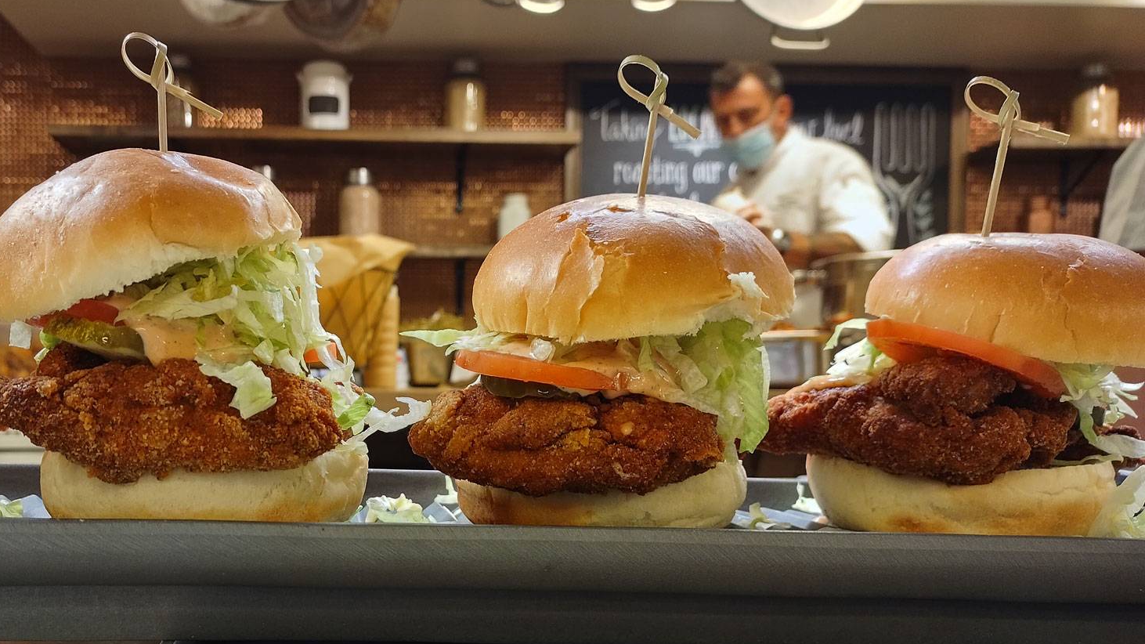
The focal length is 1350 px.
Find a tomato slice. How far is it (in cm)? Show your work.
Position in the image: (966, 346)
Edges: (868, 328), (1066, 385)
Size in the image = √((1066 − 868)² + (385 − 328)²) = 206 px
Actual size ≈ 6.7 cm
Distance from the camera = focal length × actual size / size in the image = 1350 × 6.7 / 206 = 43.9 cm
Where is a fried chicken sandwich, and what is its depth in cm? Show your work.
Position in the image: (172, 345)
Edges: (40, 186), (314, 519)
Size in the image = √((314 − 40)² + (519 − 186)²) = 431 px
Actual size ≈ 13.0 cm
Distance from the camera = focal length × actual size / size in the image = 1350 × 13.0 / 431 = 40.7 cm
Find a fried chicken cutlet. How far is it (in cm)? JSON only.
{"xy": [159, 417], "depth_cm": 40.0}
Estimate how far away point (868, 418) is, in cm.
44.3
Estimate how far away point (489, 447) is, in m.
0.423
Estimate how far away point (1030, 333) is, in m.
0.424
